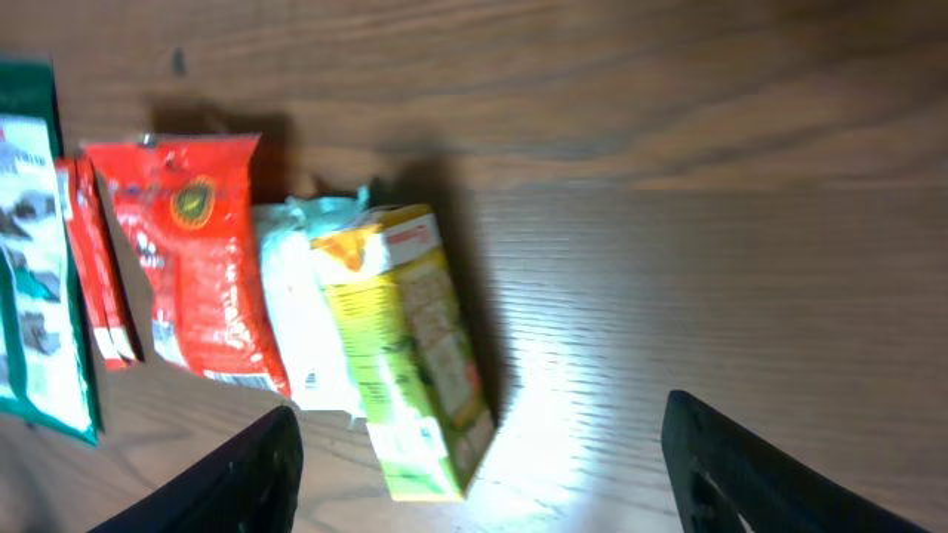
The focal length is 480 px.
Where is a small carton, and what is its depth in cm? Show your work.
Pixel: (379, 264)
Edge pixels: (366, 214), (448, 500)
Size in pixels = √((448 − 366)² + (500 − 214)²) = 298 px
Physical size ≈ 13.4 cm
Depth = focal length × physical size ÷ size in pixels = 480 × 13.4 ÷ 298 = 21.6 cm
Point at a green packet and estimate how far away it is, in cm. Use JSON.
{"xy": [48, 394], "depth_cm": 39.2}
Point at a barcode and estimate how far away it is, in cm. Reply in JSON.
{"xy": [248, 379], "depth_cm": 28.7}
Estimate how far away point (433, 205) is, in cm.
24.8
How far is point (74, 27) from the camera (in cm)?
30.7
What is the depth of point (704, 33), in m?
0.190
